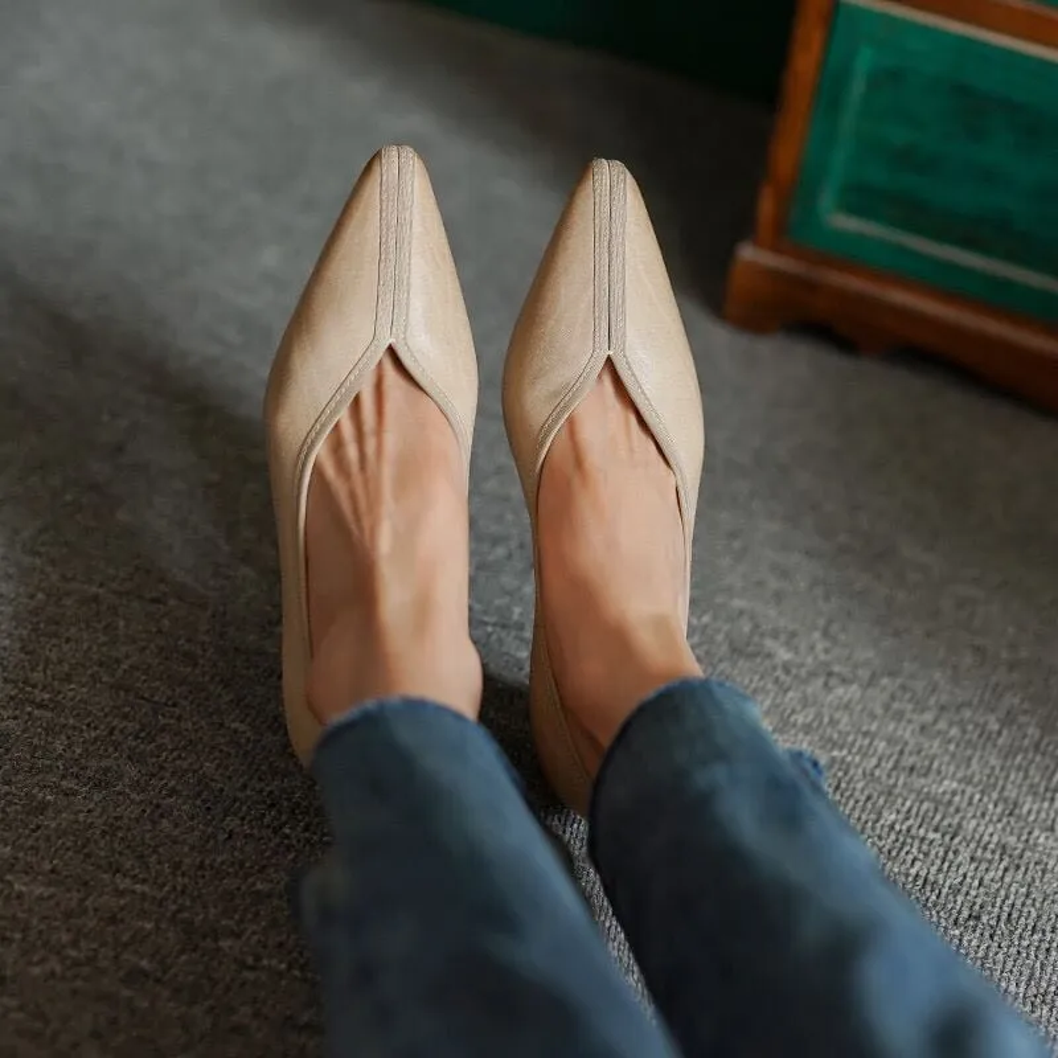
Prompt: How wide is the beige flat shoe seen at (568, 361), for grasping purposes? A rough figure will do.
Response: 75 mm.

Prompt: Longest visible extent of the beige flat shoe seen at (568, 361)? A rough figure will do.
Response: 240 mm.

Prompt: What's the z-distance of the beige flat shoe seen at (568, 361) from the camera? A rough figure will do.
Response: 674 mm.

